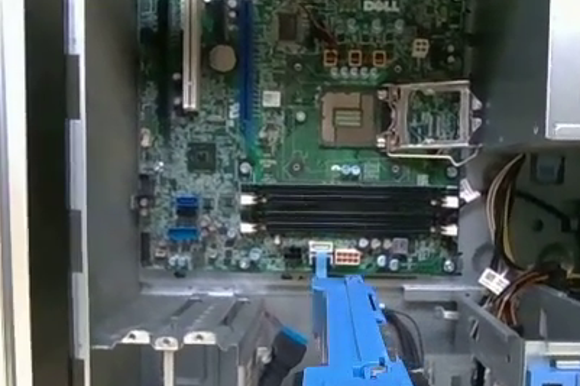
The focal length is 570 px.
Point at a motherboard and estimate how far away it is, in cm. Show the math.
Position in the image: (307, 127)
Edges: (141, 101), (475, 101)
Apparent size = 475 - 141 = 334 px
Real size ≈ 24.7 cm
Depth = focal length · real size / apparent size = 570 · 24.7 / 334 = 42.2 cm
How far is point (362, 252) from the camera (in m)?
0.44
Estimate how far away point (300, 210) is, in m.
0.43
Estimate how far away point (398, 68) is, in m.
0.43
